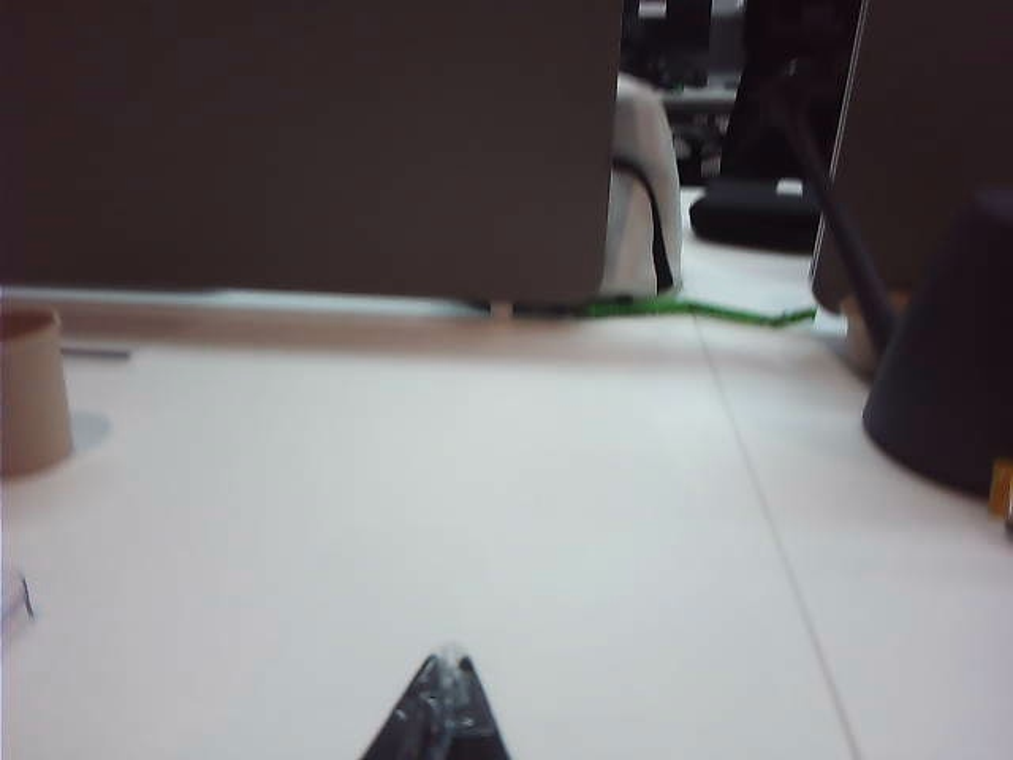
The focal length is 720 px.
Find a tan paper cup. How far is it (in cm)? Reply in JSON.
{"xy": [34, 391], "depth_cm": 45.8}
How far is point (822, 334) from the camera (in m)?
0.726
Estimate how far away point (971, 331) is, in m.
0.455
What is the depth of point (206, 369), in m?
0.625
